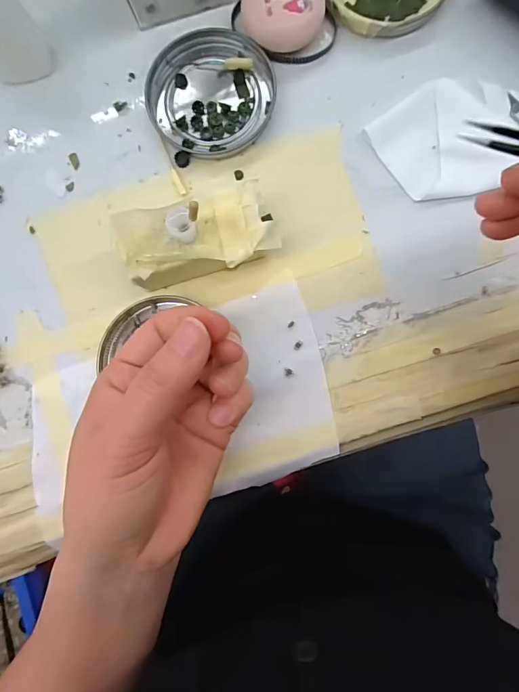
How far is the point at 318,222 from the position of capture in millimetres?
243

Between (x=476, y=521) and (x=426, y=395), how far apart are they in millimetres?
255

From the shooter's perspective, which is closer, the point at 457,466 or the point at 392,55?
the point at 392,55

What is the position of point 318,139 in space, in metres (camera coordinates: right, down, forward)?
(0.037, -0.129, 0.246)

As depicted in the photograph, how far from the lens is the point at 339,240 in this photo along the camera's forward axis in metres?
0.240

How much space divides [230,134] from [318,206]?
0.238ft

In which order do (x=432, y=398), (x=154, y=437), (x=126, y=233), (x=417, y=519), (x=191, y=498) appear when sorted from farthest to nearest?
(x=417, y=519) > (x=432, y=398) > (x=126, y=233) > (x=191, y=498) > (x=154, y=437)

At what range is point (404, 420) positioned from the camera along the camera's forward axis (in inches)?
9.05

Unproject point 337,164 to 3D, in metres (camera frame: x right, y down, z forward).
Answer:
(0.048, -0.113, 0.244)

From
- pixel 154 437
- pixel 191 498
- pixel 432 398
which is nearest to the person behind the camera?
pixel 154 437

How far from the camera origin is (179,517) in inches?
7.07

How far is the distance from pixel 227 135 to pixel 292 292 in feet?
0.358

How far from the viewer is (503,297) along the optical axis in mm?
228

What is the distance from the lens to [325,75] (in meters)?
0.248

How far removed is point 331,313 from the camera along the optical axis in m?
0.236

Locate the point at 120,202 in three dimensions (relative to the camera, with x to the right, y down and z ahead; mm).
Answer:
(-89, -91, 251)

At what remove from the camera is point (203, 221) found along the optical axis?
212mm

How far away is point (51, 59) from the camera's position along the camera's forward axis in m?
0.255

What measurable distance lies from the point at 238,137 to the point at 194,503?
0.216m

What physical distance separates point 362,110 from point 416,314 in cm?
13.1

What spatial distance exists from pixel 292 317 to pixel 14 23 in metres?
0.235

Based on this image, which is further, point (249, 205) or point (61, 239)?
point (61, 239)
